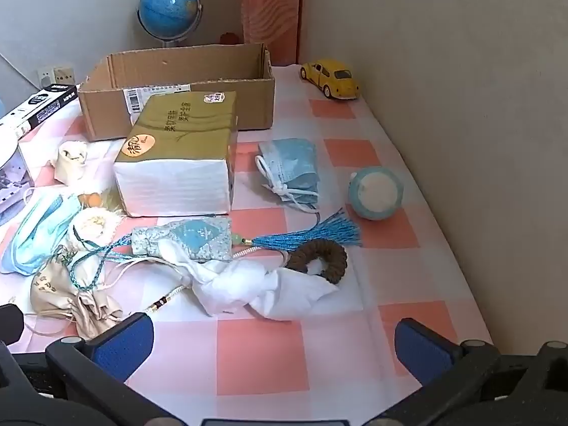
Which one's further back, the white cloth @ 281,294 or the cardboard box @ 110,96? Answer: Probably the cardboard box.
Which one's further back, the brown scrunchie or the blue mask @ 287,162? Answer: Probably the blue mask.
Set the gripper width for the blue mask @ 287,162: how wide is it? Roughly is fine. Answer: Looks like 4 centimetres.
